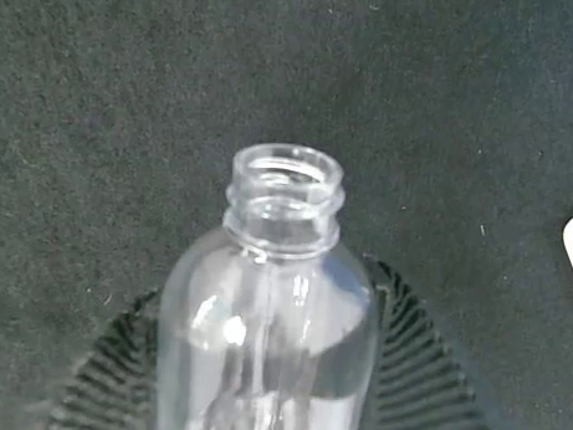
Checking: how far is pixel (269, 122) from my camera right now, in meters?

roughly 0.182 m

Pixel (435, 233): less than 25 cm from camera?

yes

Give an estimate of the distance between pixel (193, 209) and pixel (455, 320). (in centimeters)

roughly 10.0 cm

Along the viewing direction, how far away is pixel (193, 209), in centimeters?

roughly 18.3 cm

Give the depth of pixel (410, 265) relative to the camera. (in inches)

roughly 7.7 in

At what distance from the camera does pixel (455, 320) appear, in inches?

roughly 7.9 in

